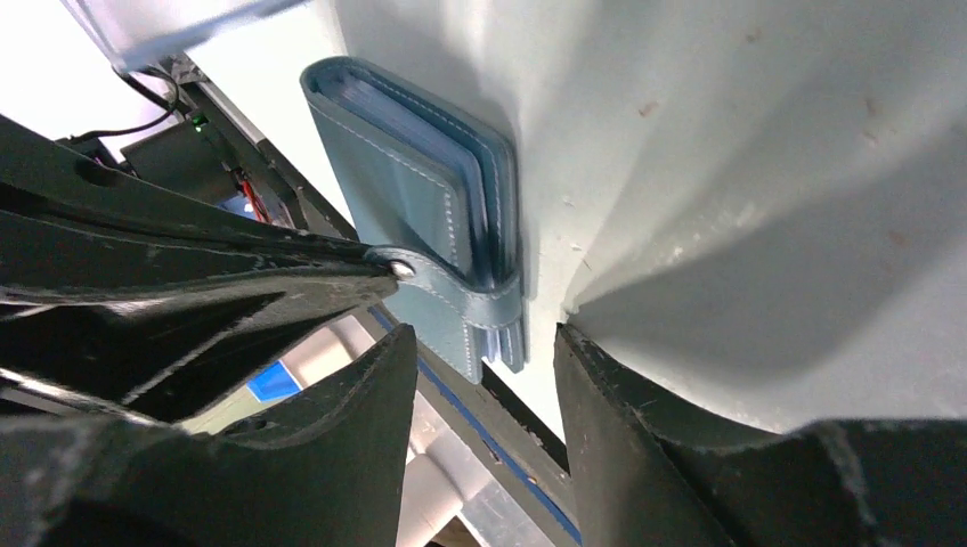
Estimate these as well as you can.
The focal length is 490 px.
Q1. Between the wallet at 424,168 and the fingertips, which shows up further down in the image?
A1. the fingertips

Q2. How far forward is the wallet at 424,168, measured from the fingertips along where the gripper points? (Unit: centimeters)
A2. 1.4 centimeters

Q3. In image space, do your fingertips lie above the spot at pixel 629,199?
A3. no

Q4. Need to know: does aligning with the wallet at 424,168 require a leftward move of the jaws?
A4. yes

